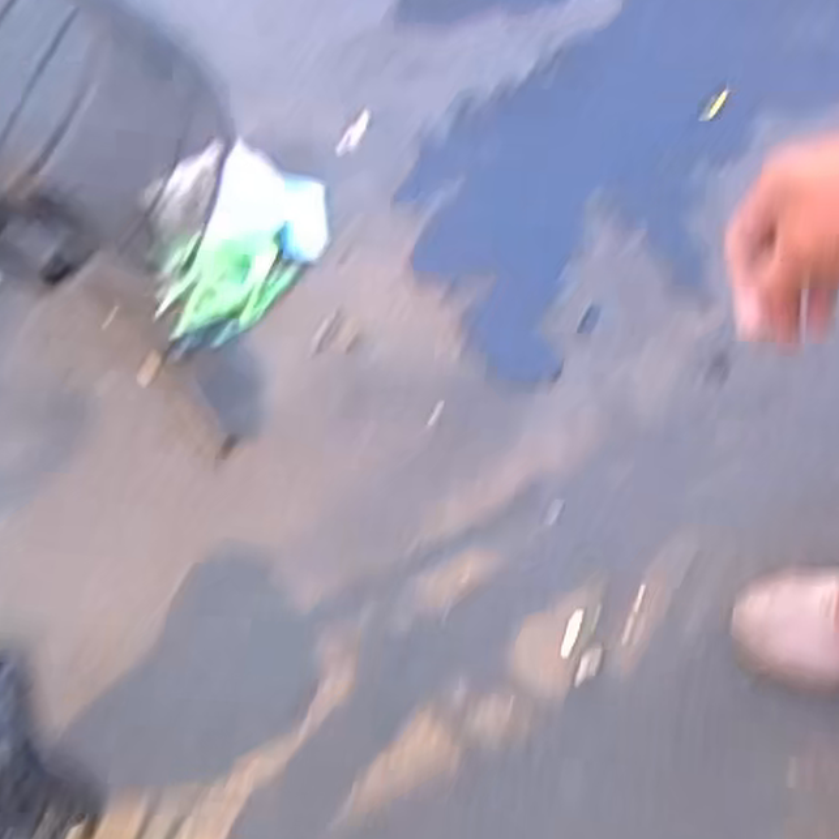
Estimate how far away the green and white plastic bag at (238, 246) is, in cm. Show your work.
Edge pixels: (215, 143), (215, 349)
Real size ~ 24.8 cm
Apparent size = 349 - 143 = 206 px
Focal length ~ 980 px
Distance from the camera = focal length * real size / apparent size = 980 * 24.8 / 206 = 118.0 cm
